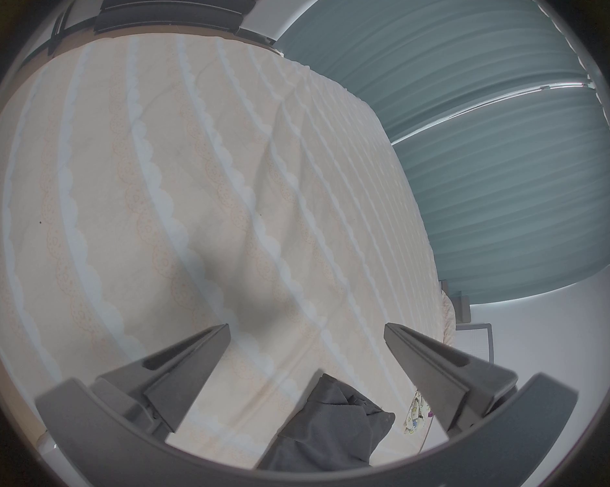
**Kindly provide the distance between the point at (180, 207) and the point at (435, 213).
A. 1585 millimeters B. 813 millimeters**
A. 1585 millimeters

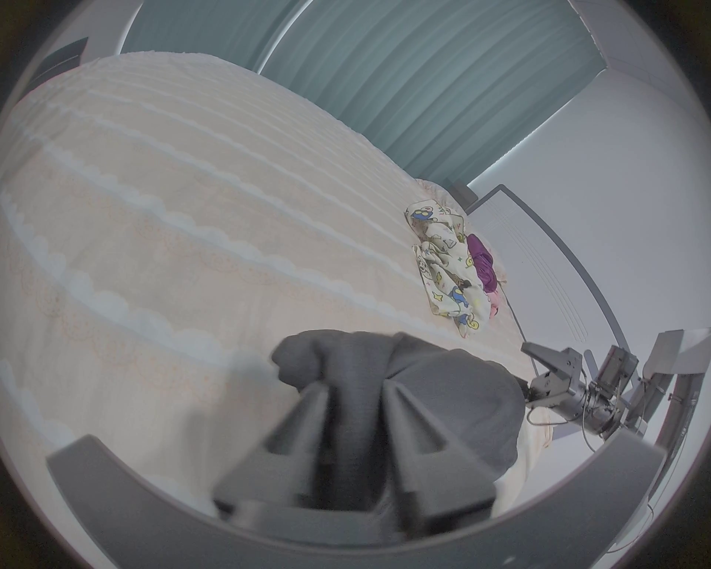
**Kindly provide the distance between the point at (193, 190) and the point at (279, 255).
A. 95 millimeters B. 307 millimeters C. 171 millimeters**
A. 95 millimeters

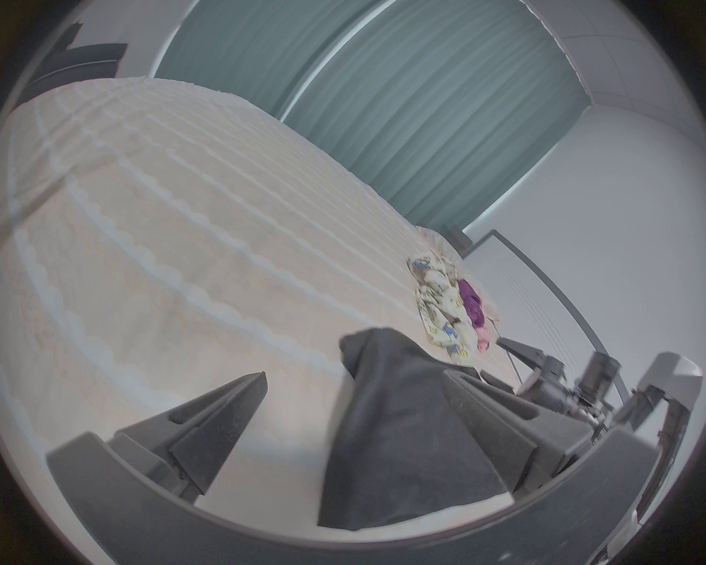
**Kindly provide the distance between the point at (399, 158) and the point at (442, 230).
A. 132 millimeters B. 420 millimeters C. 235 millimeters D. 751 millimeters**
D. 751 millimeters

